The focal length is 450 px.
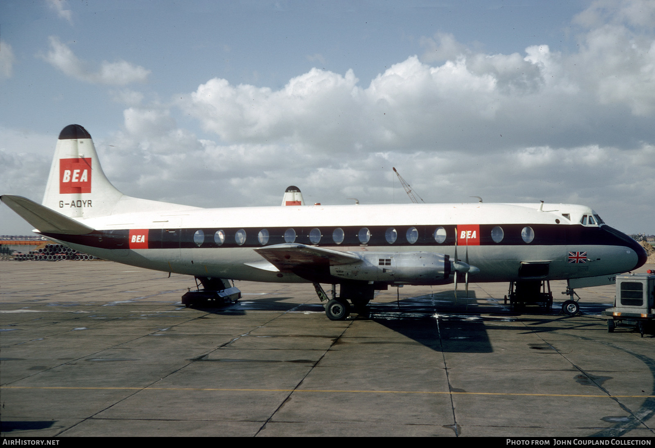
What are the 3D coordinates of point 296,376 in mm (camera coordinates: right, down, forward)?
(-748, 3654, 10750)

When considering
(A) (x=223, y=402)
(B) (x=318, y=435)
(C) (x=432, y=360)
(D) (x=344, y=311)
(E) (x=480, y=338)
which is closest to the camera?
(B) (x=318, y=435)

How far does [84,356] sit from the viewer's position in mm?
12797

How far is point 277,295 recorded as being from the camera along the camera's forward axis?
91.2ft

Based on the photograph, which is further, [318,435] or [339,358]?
[339,358]

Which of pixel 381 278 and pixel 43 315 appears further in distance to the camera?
pixel 43 315

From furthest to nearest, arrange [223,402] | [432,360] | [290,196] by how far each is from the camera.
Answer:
[290,196]
[432,360]
[223,402]

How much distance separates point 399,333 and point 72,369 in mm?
10054

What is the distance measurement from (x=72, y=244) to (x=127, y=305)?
425cm

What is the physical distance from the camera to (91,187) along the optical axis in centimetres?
2245

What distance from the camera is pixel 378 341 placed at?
14.6 m

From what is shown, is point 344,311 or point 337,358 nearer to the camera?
point 337,358

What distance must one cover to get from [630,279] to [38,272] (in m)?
53.8

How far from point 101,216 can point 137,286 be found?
13.6 meters

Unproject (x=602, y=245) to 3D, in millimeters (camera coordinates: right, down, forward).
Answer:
(11438, 893, 18688)

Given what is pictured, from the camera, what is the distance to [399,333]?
51.8 ft

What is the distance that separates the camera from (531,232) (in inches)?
733

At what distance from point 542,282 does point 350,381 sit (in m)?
14.8

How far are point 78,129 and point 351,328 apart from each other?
1697cm

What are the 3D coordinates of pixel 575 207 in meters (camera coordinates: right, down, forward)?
(10.72, -0.70, 19.42)

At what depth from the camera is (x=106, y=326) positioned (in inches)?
685

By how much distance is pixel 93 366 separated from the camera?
38.3 ft

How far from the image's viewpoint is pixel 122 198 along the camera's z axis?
22594 mm
